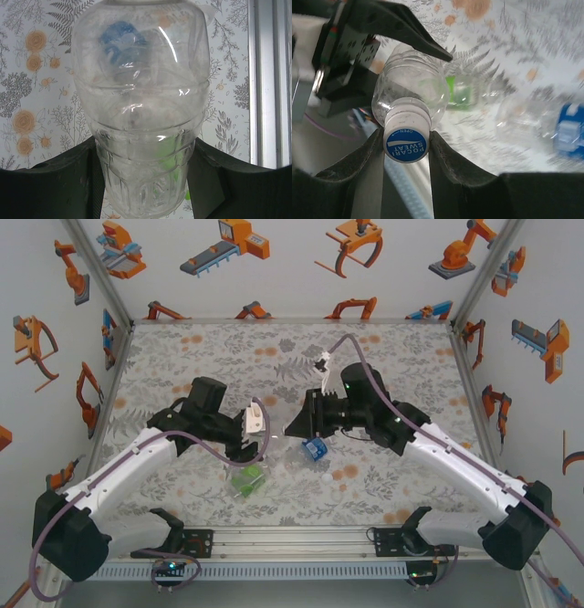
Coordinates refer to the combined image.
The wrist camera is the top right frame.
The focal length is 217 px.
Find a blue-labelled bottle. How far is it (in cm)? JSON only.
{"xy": [568, 126], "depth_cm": 23.3}
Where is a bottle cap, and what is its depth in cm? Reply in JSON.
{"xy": [407, 137], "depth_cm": 12.7}
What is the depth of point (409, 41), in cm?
19.6
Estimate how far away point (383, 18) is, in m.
0.166
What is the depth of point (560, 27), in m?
0.292
